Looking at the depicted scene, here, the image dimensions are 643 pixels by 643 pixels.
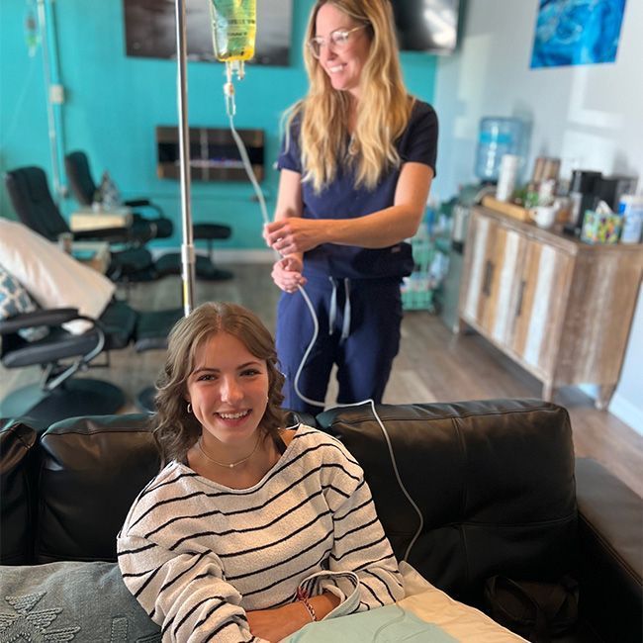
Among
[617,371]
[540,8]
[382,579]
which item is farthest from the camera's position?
[540,8]

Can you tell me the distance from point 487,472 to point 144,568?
28.0 inches

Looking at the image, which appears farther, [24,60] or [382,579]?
[24,60]

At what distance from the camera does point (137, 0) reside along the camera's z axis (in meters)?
4.53

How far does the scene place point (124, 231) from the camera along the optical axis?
151 inches

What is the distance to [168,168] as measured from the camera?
493 cm

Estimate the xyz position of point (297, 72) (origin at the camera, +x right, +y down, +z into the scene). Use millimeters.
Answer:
(-193, -1977, 4965)

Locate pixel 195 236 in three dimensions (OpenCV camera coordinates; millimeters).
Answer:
(-938, -629, 4645)

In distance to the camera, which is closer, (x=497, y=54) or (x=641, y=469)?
(x=641, y=469)

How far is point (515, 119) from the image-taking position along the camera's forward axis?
3816 mm

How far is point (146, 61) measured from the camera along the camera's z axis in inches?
186

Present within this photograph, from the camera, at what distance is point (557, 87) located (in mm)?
3430

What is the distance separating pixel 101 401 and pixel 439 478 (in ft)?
6.32

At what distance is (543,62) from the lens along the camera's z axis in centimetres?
353

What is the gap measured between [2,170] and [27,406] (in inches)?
113

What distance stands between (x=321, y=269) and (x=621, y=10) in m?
2.30

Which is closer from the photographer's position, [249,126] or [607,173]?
[607,173]

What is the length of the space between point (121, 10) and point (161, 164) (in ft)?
3.68

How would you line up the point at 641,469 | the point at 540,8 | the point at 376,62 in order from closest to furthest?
the point at 376,62 < the point at 641,469 < the point at 540,8

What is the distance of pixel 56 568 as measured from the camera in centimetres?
107

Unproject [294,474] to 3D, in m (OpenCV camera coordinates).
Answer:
(-0.05, 0.26, 1.06)

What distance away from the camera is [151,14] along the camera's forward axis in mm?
4547

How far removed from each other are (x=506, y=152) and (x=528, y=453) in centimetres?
298
